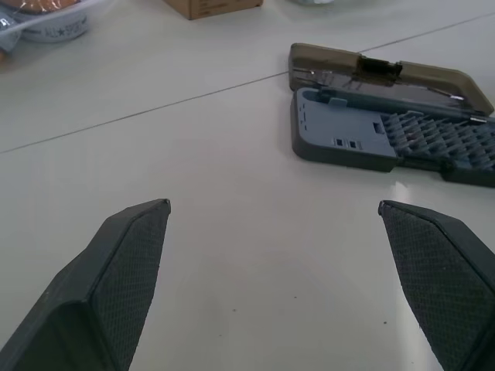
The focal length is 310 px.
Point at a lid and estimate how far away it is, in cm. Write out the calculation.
Location: (315, 66)
Edge pixels: (289, 65), (481, 91)
Span in pixels = sqrt((481 - 289)^2 + (91 - 65)^2) = 194 px
Real span ≈ 21.1 cm
Distance = focal length * real span / span in pixels = 310 * 21.1 / 194 = 33.7 cm
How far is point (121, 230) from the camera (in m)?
0.07
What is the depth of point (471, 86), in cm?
33.3
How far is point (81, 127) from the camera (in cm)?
23.7
